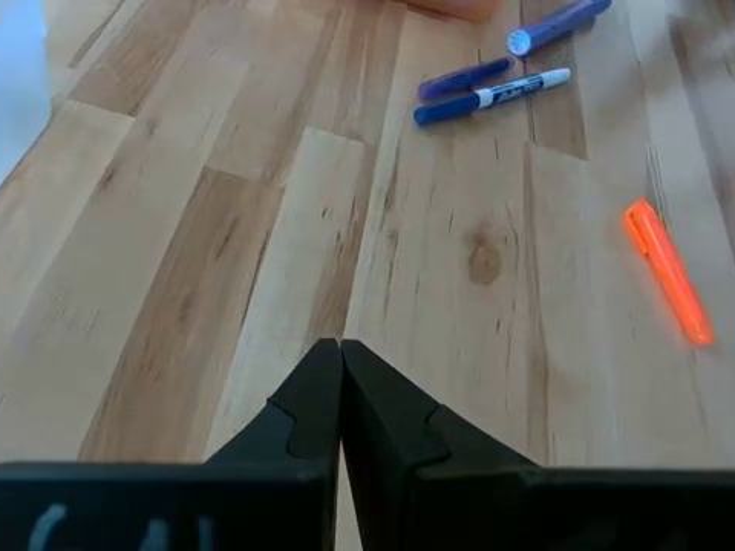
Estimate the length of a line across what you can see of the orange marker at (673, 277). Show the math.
Physical size ≈ 8.5 cm
Opposite edges: (632, 205), (711, 343)
Size in the image = √((711 − 632)² + (343 − 205)²) = 159 px
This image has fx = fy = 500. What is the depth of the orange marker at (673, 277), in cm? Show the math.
Depth = focal length × physical size / size in the image = 500 × 8.5 / 159 = 26.7 cm
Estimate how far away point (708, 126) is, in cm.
35.4
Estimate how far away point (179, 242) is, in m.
0.23
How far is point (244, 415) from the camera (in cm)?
19.9
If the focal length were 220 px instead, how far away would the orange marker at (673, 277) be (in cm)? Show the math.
Depth = focal length × physical size / size in the image = 220 × 8.5 / 159 = 11.8 cm
